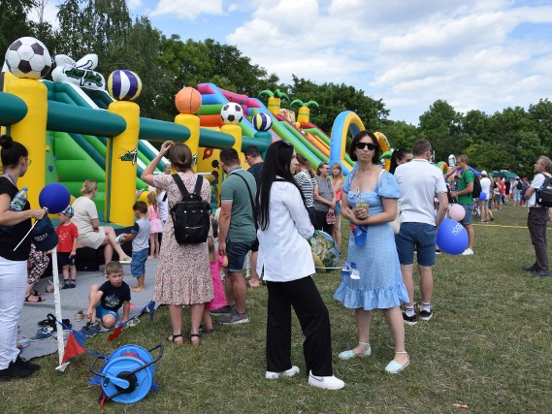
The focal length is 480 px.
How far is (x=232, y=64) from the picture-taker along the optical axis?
129 feet

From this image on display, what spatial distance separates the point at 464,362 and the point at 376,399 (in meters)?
1.04

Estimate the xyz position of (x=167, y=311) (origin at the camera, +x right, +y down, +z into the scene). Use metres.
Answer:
(-1.12, 1.08, 5.01)

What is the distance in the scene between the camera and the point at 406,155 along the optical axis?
5510 millimetres

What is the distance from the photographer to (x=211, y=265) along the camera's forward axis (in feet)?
15.2

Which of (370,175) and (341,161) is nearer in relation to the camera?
(370,175)

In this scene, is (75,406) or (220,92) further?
(220,92)

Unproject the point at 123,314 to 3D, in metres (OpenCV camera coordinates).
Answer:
(-1.46, 1.04, 4.69)

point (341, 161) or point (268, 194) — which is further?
point (341, 161)

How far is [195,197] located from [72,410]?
5.68 ft

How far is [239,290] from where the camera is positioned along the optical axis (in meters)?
4.67

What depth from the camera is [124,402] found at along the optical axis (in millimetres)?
3060

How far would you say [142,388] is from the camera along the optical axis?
3093mm

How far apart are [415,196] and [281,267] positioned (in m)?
1.86

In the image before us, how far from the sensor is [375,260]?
3492 mm

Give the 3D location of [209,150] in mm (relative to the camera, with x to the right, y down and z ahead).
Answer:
(-1934, -1629, 14051)

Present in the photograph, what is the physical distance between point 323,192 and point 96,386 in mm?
4666

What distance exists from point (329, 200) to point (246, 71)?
111 feet

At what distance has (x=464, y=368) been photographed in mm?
3596

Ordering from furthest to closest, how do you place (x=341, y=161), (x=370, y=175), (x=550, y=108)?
(x=550, y=108) → (x=341, y=161) → (x=370, y=175)

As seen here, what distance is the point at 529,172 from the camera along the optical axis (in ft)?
155

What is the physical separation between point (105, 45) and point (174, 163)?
86.9 feet

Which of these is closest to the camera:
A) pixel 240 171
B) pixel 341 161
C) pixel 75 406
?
pixel 75 406
